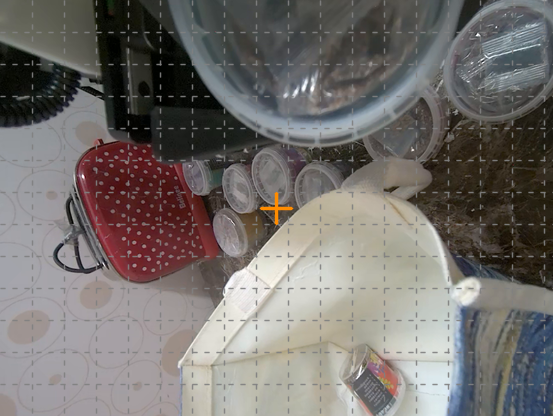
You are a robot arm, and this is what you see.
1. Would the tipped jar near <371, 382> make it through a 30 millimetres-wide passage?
no
